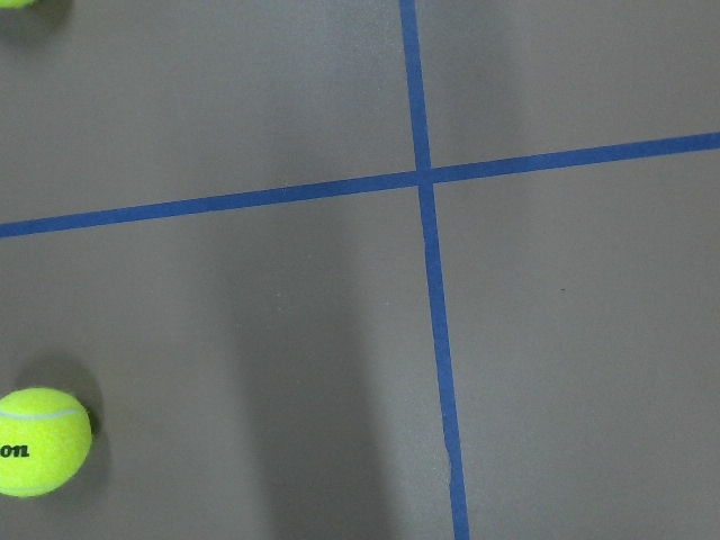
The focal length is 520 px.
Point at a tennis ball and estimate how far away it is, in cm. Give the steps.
Pixel: (46, 438)
Edges: (46, 388), (46, 493)
Size in pixels = 493 − 388 = 105 px
True size ≈ 6.5 cm
Depth = focal length × true size / size in pixels = 520 × 6.5 / 105 = 32.2 cm
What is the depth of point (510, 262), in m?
0.34
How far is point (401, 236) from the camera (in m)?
0.35
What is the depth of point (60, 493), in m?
0.38
